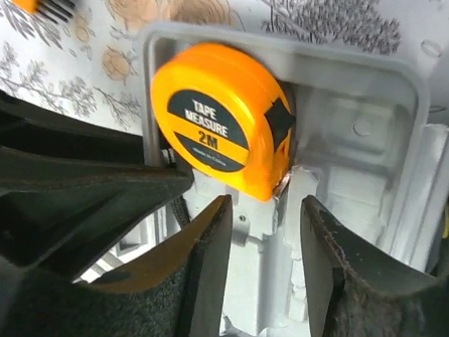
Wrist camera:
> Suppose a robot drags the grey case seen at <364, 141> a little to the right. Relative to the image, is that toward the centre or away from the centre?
away from the centre
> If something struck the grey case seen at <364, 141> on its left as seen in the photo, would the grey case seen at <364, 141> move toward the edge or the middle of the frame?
the edge
